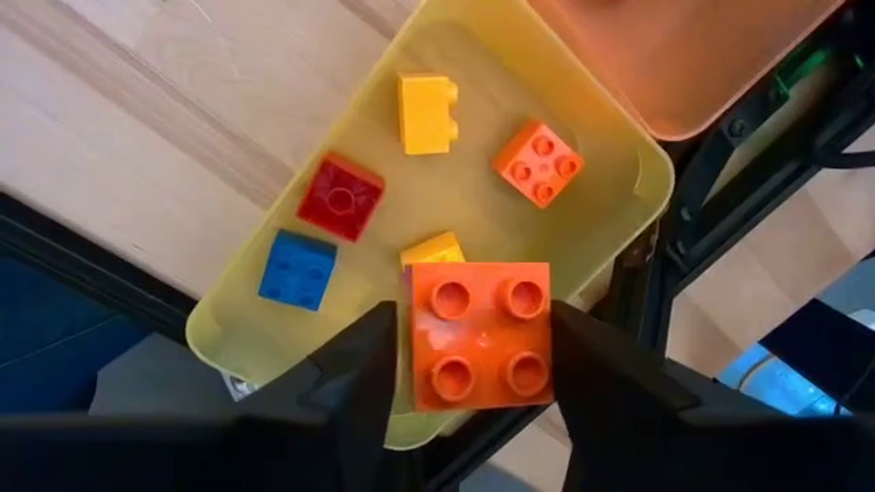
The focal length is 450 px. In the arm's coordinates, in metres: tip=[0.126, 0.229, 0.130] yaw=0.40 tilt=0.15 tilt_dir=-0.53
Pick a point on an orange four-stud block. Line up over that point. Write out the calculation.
Orange four-stud block: pixel (477, 335)
Spot straight below the gripper: (479, 321)
Offset right in the image: about -0.002 m
Offset up in the image: about 0.005 m, ignoring height (the point only appears below the landing spot because of the viewpoint)
Image right, in the arm's axes = (cos(yaw), sin(yaw)) = (cos(0.40), sin(0.40)) = (0.921, 0.389)
Image up, in the arm's axes = (-sin(yaw), cos(yaw)) = (-0.389, 0.921)
Move = offset right * image right + offset up * image up = -0.002 * (0.921, 0.389) + 0.005 * (-0.389, 0.921) = (-0.004, 0.004) m
Target = tip + move = (0.126, 0.229) + (-0.004, 0.004) = (0.122, 0.233) m
Distance to move = sqrt((-0.004)^2 + 0.004^2) = 0.006 m
Already lined up (within 0.02 m)? 0.006 < 0.02, so yes
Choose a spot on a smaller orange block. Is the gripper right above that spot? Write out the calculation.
Smaller orange block: pixel (539, 161)
Spot straight below the gripper: (479, 321)
Offset right in the image: about 0.049 m
Offset up in the image: about 0.004 m
Image right, in the arm's axes = (cos(yaw), sin(yaw)) = (cos(0.40), sin(0.40)) = (0.921, 0.389)
Image up, in the arm's axes = (-sin(yaw), cos(yaw)) = (-0.389, 0.921)
Move = offset right * image right + offset up * image up = 0.049 * (0.921, 0.389) + 0.004 * (-0.389, 0.921) = (0.044, 0.023) m
Target = tip + move = (0.126, 0.229) + (0.044, 0.023) = (0.170, 0.252) m
Distance to move = sqrt(0.044^2 + 0.023^2) = 0.050 m
Lined up (within 0.02 m)? 0.050 >= 0.02, so no
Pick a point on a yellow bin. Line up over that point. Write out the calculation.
Yellow bin: pixel (622, 156)
Spot straight below the gripper: (479, 321)
Offset right in the image: about 0.086 m
Offset up in the image: about 0.009 m
Image right, in the arm's axes = (cos(yaw), sin(yaw)) = (cos(0.40), sin(0.40)) = (0.921, 0.389)
Image up, in the arm's axes = (-sin(yaw), cos(yaw)) = (-0.389, 0.921)
Move = offset right * image right + offset up * image up = 0.086 * (0.921, 0.389) + 0.009 * (-0.389, 0.921) = (0.076, 0.042) m
Target = tip + move = (0.126, 0.229) + (0.076, 0.042) = (0.202, 0.271) m
Distance to move = sqrt(0.076^2 + 0.042^2) = 0.087 m
Already lined up (within 0.02 m)? 0.087 >= 0.02, so no
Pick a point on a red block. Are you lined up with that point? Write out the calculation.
Red block: pixel (342, 196)
Spot straight below the gripper: (479, 321)
Offset right in the image: about -0.045 m
Offset up in the image: about -0.009 m, ignoring height (the point only appears above the landing spot because of the viewpoint)
Image right, in the arm's axes = (cos(yaw), sin(yaw)) = (cos(0.40), sin(0.40)) = (0.921, 0.389)
Image up, in the arm's axes = (-sin(yaw), cos(yaw)) = (-0.389, 0.921)
Move = offset right * image right + offset up * image up = -0.045 * (0.921, 0.389) + (-0.009) * (-0.389, 0.921) = (-0.038, -0.026) m
Target = tip + move = (0.126, 0.229) + (-0.038, -0.026) = (0.088, 0.203) m
Distance to move = sqrt((-0.038)^2 + (-0.026)^2) = 0.046 m
Lined up (within 0.02 m)? 0.046 >= 0.02, so no
